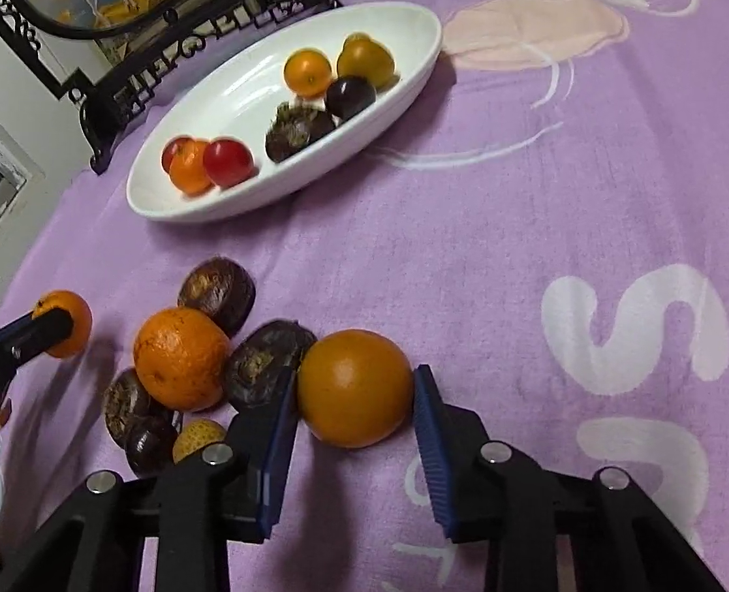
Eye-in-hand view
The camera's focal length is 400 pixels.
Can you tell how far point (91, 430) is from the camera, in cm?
18.5 cm
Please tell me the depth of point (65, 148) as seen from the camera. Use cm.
104.7 cm
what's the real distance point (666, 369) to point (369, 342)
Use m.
0.097 m
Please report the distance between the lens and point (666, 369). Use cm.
10.0 cm
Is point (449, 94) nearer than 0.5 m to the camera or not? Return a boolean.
true
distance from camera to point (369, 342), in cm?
11.8 cm
